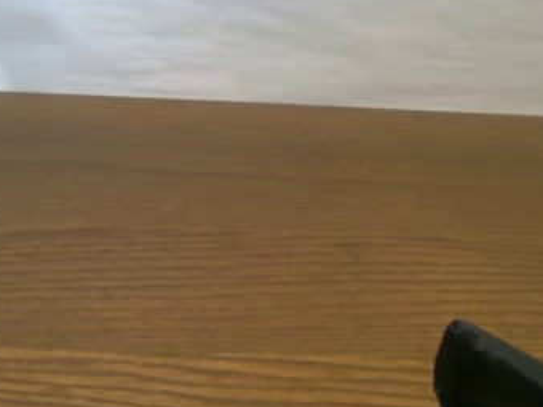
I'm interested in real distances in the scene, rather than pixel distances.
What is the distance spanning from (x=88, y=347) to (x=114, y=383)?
0.03m

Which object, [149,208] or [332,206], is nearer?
[149,208]

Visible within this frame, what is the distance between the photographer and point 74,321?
318 millimetres

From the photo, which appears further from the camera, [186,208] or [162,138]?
[162,138]

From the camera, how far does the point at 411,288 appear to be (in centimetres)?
40.2

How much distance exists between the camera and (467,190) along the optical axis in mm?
537

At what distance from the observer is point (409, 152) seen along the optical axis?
590 millimetres

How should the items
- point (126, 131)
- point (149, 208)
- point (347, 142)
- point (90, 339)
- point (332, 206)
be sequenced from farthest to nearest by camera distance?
point (347, 142), point (126, 131), point (332, 206), point (149, 208), point (90, 339)

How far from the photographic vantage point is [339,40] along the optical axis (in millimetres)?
621

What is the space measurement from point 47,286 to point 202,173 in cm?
19.7

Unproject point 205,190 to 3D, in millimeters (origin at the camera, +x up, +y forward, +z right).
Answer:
(11, 468, -61)

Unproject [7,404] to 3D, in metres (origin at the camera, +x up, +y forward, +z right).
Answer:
(-0.108, 0.261, -0.140)

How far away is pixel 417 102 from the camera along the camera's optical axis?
0.69 meters

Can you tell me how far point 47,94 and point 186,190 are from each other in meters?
0.26

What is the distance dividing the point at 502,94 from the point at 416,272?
38.2 centimetres

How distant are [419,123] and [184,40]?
0.971 ft

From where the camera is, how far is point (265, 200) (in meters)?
0.47

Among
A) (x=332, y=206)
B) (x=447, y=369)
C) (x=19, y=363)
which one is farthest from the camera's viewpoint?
(x=332, y=206)

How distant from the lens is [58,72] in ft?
1.91

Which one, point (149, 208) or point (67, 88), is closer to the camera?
point (149, 208)

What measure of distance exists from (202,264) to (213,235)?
0.04 metres

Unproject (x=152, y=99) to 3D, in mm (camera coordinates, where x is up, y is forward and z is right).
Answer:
(126, 615, -144)

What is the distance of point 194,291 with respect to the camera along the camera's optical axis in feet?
1.18
